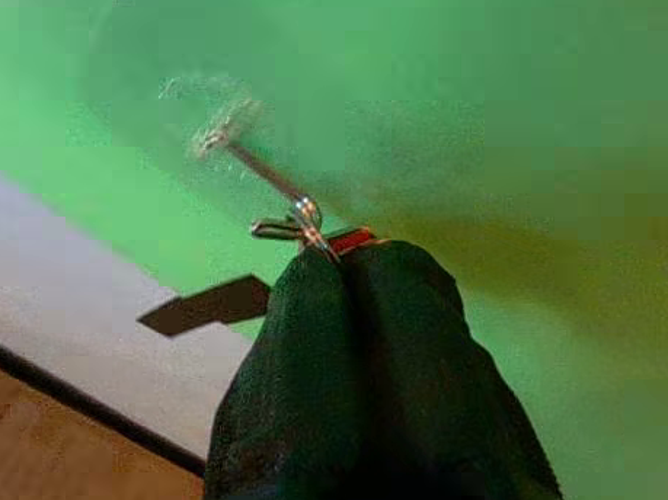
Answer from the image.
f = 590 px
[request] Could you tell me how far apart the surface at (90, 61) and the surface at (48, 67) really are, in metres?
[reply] 0.011 metres
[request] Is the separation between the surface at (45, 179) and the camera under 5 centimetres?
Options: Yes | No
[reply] No
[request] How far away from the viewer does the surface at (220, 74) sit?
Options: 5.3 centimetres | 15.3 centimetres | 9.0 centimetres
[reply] 9.0 centimetres
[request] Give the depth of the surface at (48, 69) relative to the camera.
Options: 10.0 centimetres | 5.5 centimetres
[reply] 10.0 centimetres
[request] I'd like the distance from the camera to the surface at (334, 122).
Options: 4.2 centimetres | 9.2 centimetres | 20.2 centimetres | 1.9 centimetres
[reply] 9.2 centimetres
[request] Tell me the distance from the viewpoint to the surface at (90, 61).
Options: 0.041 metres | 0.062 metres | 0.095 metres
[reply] 0.095 metres
